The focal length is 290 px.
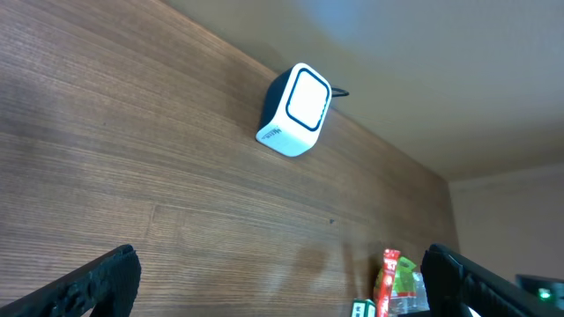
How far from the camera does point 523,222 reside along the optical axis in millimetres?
816

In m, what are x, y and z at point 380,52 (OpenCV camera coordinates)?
(0.164, -0.180, 0.478)

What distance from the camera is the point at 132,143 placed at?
12.84 inches

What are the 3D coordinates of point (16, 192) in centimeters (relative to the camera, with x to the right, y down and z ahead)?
(-23.5, 2.9, 24.9)

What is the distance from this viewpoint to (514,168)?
859 millimetres

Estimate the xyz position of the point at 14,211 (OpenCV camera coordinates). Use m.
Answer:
(-0.232, 0.046, 0.245)

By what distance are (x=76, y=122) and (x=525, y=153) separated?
100.2 centimetres

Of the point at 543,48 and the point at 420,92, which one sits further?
the point at 420,92

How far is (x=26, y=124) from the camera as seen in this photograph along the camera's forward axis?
0.875 feet

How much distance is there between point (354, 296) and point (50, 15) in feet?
1.93

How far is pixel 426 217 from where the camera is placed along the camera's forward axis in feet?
2.60

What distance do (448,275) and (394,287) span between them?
0.54 metres

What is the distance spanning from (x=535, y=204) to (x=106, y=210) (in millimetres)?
1048

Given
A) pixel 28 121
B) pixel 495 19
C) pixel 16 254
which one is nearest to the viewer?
pixel 16 254

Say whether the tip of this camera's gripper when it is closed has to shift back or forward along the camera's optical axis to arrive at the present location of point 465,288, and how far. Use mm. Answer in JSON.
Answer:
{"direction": "back", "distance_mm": 22}

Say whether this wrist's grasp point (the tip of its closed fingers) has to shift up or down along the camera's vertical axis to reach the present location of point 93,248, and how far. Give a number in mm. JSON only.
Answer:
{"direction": "down", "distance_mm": 53}

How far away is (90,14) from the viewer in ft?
1.09

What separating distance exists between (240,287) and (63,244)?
7.93 inches

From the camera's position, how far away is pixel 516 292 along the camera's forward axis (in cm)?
6.2

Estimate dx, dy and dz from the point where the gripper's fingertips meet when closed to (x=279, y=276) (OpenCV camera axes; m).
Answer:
(-0.003, 0.136, 0.317)

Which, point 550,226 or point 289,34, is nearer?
point 289,34

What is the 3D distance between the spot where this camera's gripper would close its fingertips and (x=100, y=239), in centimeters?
26.2

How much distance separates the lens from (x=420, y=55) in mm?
478

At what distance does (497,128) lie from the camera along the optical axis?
0.67m

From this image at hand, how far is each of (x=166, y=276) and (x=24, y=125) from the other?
202 millimetres

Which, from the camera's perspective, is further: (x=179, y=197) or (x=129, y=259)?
(x=179, y=197)

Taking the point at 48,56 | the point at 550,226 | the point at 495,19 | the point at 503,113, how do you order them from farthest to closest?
the point at 550,226
the point at 503,113
the point at 495,19
the point at 48,56
